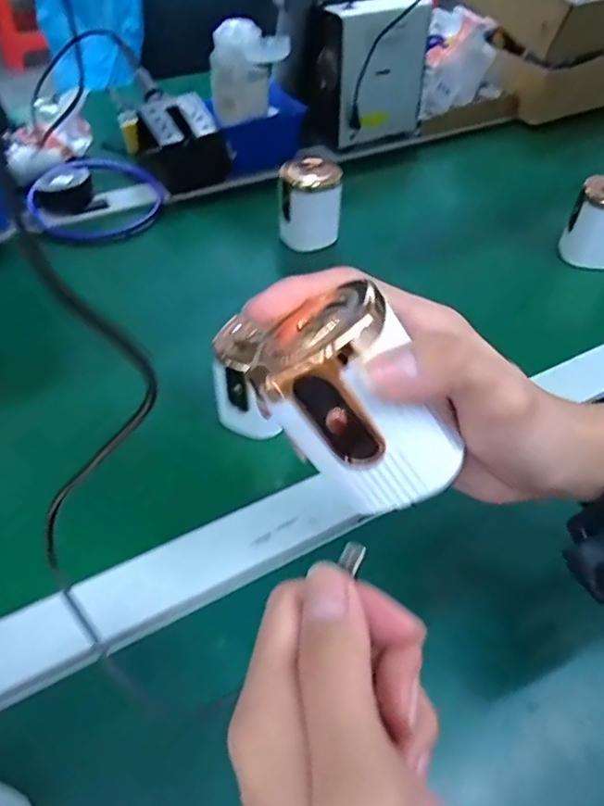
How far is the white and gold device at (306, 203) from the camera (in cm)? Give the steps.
Endpoints: (310, 154), (310, 253)
Real size ≈ 10.0 cm
Size in pixels = 253 - 154 = 99 px
Focal length ≈ 570 px
Distance from the camera = focal length * real size / size in pixels = 570 * 10.0 / 99 = 57.6 cm
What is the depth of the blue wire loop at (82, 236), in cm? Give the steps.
Endpoints: (25, 197), (168, 197)
Real size ≈ 15.7 cm
Size in pixels = 168 - 25 = 143 px
Distance from the camera = focal length * real size / size in pixels = 570 * 15.7 / 143 = 62.6 cm
